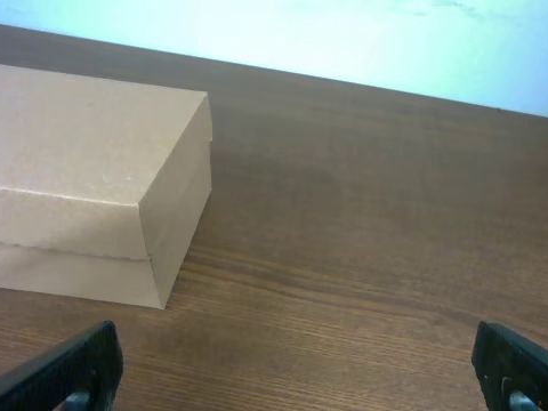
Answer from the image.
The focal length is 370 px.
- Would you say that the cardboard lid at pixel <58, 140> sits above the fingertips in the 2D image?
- Yes.
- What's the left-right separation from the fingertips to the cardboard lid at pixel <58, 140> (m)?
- Should be 0.147 m to the left.
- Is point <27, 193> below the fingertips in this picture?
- No.
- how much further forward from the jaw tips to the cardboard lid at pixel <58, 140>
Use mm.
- About 145 mm.
